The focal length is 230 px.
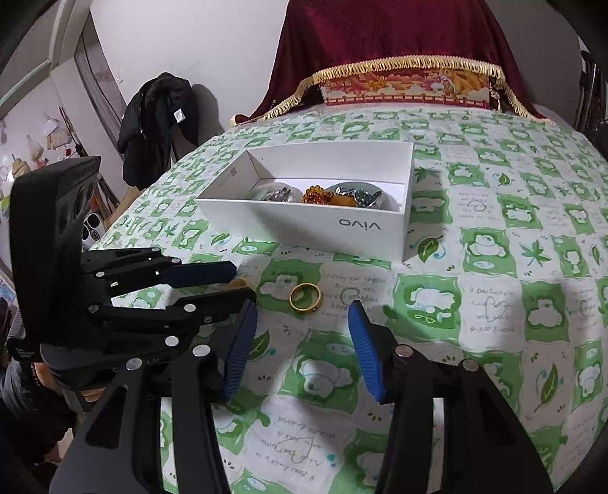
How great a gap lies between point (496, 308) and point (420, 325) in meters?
0.05

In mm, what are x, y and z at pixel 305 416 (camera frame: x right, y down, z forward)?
(2, 87, 99)

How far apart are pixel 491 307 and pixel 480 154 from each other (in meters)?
0.20

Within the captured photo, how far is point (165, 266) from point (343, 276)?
0.13 metres

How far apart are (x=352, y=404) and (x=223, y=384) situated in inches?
2.85

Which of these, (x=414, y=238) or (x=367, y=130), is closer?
(x=414, y=238)

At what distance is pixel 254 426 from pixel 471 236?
190mm

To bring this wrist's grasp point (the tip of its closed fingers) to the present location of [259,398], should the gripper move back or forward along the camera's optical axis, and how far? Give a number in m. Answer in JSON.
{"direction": "back", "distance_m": 0.018}

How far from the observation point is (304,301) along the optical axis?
151mm

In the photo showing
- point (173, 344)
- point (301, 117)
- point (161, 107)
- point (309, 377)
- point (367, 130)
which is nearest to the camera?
point (173, 344)

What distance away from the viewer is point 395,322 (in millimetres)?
123

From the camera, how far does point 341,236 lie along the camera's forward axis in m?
0.16

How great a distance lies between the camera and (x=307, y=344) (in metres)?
0.13

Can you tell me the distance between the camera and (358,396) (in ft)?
0.33

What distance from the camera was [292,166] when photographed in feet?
0.81

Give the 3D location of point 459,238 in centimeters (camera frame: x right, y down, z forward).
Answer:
(11.5, -0.8, 14.3)

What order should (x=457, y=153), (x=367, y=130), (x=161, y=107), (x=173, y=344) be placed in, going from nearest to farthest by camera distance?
(x=173, y=344) < (x=457, y=153) < (x=367, y=130) < (x=161, y=107)

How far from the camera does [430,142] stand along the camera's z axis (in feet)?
0.78

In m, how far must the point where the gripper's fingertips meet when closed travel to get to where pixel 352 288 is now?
0.04

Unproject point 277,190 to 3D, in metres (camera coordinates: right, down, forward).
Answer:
(-0.027, -0.062, 0.242)

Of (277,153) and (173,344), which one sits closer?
(173,344)

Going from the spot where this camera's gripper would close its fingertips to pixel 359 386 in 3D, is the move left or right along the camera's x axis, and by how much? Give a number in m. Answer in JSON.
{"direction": "right", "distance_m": 0.029}

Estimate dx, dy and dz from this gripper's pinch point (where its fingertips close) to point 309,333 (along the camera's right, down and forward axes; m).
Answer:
(0.003, 0.014, 0.005)

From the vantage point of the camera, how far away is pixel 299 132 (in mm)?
370

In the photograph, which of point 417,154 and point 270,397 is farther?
point 417,154

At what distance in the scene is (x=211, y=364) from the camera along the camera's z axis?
69 mm

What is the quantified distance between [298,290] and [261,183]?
0.544ft
